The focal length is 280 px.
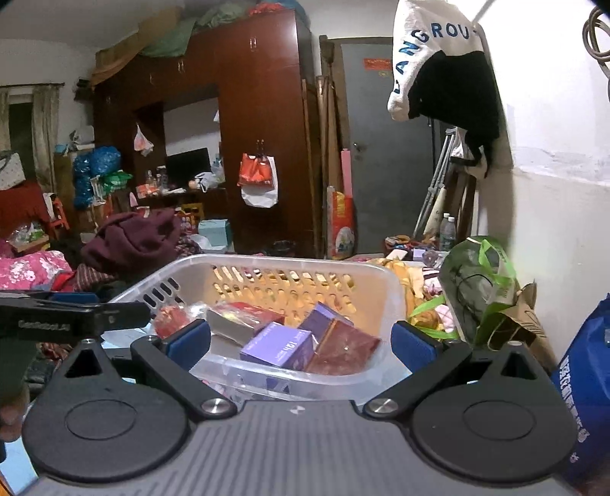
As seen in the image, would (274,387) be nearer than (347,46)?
Yes

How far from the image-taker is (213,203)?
2.638m

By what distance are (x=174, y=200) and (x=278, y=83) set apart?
1.633 meters

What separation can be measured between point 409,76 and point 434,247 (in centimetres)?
95.0

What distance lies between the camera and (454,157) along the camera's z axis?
1123mm

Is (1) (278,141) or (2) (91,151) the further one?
(2) (91,151)

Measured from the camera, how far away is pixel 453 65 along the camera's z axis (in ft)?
2.751

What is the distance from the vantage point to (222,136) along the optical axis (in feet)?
7.711

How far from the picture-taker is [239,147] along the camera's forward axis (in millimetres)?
2344

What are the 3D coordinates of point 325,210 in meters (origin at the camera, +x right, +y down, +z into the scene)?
(0.218, -0.391, 2.537)

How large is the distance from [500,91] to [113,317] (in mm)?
1324

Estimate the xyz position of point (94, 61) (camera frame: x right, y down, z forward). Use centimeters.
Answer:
(-291.7, -272.6, 247.6)

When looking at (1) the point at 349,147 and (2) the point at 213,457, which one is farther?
(1) the point at 349,147

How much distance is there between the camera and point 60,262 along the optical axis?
130.5cm

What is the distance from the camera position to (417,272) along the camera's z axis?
1013 mm

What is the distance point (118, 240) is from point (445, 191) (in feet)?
5.528

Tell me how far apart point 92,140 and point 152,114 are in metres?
0.961

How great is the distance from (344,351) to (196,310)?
0.185 metres

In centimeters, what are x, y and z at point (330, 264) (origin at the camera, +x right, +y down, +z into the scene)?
(3.4, 1.2, 32.6)

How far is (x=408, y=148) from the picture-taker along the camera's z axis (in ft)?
7.644

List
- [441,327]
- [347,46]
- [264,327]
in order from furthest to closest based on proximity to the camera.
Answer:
[347,46]
[441,327]
[264,327]

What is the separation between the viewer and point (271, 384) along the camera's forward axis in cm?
16.5

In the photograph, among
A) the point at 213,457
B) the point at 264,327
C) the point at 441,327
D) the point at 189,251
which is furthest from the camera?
the point at 189,251
